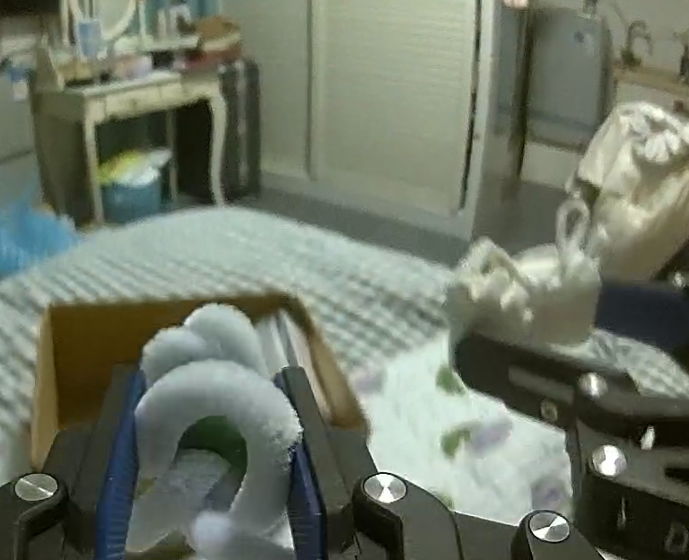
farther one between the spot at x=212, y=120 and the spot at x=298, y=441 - The spot at x=212, y=120.
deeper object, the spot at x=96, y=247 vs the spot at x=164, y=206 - The spot at x=164, y=206.
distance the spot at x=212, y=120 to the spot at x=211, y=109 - 0.07 metres.
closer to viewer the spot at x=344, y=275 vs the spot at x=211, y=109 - The spot at x=344, y=275.
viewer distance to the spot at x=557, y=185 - 3.25 metres.
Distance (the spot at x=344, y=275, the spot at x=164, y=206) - 2.04 metres.
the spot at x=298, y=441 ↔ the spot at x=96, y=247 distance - 0.68 metres.
